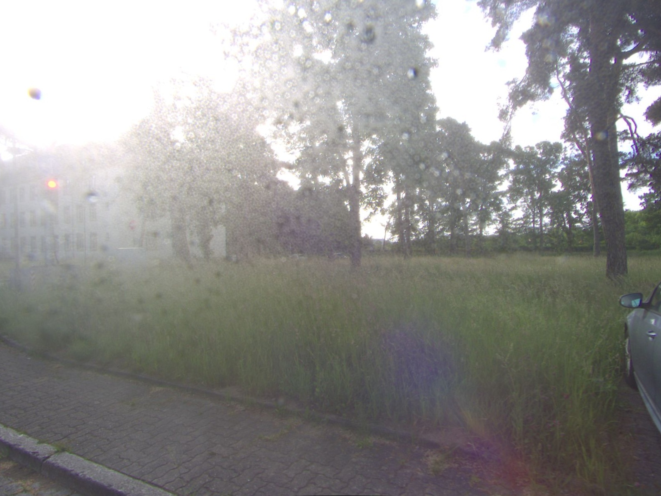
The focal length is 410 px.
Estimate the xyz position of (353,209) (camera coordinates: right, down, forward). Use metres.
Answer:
(1.17, -1.87, 20.34)

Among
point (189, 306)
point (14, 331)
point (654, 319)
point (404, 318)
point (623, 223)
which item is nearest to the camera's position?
point (654, 319)

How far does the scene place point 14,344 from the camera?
666 centimetres

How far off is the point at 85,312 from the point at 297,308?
164 inches

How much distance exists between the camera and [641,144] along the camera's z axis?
9.41 m

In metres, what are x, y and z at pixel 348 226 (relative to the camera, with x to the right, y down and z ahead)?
(1.03, -1.13, 22.08)

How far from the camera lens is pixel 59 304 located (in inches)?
280

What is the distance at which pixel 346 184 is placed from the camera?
2067cm

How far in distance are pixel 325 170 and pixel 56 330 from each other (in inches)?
591

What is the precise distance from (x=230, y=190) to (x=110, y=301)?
21.2 m

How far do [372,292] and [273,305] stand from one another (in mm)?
1193

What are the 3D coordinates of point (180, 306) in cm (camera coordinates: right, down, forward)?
(-202, 77, 553)

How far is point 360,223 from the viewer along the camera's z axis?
20.5m

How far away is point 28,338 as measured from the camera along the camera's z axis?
21.3 ft

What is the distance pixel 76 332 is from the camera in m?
6.05

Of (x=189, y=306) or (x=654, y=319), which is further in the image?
(x=189, y=306)

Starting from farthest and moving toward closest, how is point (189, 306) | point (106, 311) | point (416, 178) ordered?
point (416, 178) → point (106, 311) → point (189, 306)

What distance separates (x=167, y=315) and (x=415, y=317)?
339 cm

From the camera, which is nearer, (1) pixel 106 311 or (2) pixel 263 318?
(2) pixel 263 318

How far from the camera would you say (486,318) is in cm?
403

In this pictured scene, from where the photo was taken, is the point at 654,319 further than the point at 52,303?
No

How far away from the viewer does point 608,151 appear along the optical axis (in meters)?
10.3

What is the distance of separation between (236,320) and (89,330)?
94.3 inches
